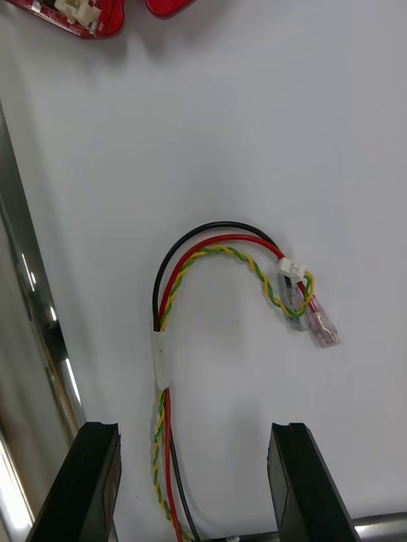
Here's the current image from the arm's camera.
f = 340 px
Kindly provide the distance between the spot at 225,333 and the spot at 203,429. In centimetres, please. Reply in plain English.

About 4 cm apart.

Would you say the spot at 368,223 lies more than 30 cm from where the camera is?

No.

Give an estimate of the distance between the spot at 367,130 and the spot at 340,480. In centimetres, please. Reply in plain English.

Estimated: 14 cm.

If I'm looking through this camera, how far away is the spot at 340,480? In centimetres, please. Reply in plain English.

Close to 15 cm.

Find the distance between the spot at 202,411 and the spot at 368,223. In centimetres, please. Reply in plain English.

About 9 cm, straight-line.

